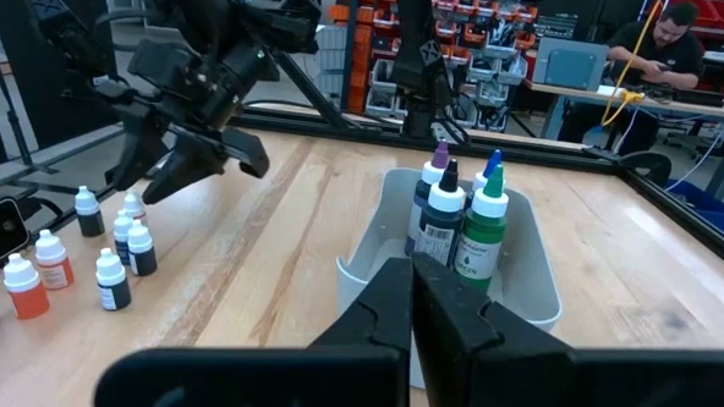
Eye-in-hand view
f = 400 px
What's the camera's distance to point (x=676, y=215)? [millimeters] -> I'd say 546 mm.
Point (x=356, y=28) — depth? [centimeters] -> Maybe 237.4 cm.
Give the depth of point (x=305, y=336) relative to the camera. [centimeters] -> That's 29.8 cm.
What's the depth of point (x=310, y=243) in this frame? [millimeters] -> Looks like 408 mm.
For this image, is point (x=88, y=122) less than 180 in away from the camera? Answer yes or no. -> yes
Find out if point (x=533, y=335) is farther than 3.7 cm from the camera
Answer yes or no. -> yes
